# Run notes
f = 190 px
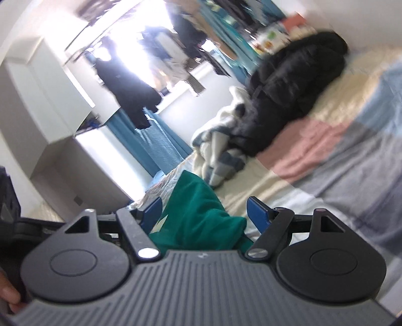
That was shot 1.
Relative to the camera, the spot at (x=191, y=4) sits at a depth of 1.15 m.
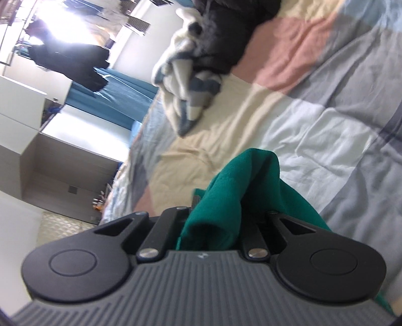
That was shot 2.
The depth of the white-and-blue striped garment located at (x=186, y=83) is 0.41 m.
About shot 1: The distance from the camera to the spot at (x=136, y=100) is 1.42 m.
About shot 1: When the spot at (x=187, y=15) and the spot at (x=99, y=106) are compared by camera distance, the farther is the spot at (x=99, y=106).
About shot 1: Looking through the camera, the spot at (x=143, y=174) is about 2.21 m away.
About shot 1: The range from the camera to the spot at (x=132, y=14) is 1.31 m.
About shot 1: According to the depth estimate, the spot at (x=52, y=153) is 1.22 m from the camera.
